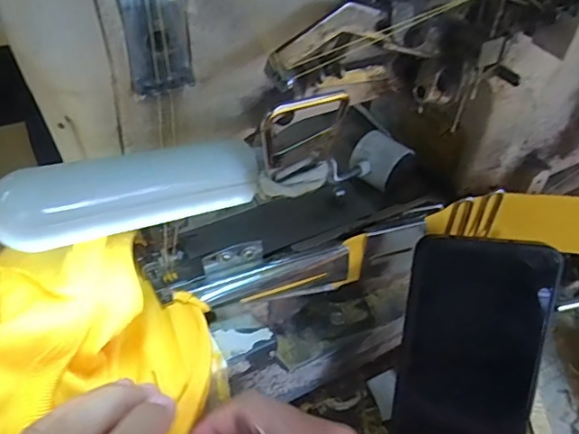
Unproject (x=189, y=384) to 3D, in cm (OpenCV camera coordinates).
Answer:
(-4.9, 8.3, 25.9)

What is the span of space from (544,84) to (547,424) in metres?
0.234

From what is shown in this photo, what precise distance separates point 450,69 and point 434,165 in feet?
0.554

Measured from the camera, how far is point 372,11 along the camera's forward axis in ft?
0.599

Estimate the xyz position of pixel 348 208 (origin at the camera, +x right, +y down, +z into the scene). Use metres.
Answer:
(0.041, -0.006, 0.358)

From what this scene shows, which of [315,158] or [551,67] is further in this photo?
[551,67]

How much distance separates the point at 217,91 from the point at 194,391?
147 mm

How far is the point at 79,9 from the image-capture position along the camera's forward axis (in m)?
0.152

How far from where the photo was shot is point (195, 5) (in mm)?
165

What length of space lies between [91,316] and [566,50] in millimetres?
229

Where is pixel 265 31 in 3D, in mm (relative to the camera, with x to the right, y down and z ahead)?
(-8, -65, 183)

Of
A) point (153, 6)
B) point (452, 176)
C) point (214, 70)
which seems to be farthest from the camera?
point (452, 176)

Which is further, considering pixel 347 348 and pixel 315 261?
pixel 347 348

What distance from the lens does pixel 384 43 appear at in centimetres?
19.7

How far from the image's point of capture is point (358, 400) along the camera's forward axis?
35.7 cm

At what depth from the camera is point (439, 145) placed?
363 millimetres

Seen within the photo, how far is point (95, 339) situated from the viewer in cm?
22.8

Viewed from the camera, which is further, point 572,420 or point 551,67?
point 572,420

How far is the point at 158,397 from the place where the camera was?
218mm

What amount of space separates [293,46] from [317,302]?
0.662ft

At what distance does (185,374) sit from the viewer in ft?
0.860

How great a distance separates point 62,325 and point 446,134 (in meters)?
0.262

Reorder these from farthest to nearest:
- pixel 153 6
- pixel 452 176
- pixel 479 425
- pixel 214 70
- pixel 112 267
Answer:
1. pixel 452 176
2. pixel 479 425
3. pixel 112 267
4. pixel 214 70
5. pixel 153 6
